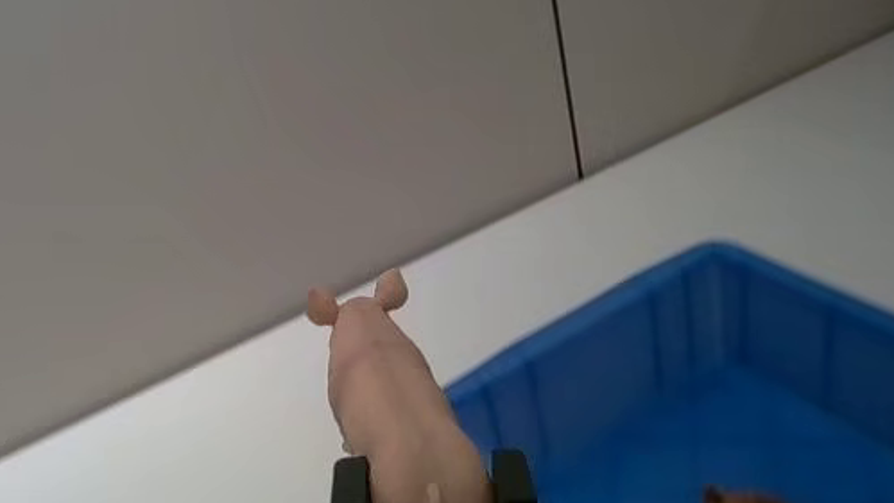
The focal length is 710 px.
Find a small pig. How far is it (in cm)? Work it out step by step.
Position in the image: (432, 494)
Opposite edges: (357, 454), (456, 421)
Apparent size = √((456 − 357)² + (454 − 421)²) = 104 px
Actual size ≈ 2.6 cm
Distance from the camera = focal length × actual size ÷ apparent size = 710 × 2.6 ÷ 104 = 17.8 cm
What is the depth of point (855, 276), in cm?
40.3
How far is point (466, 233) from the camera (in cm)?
56.7
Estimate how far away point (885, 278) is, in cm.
39.7
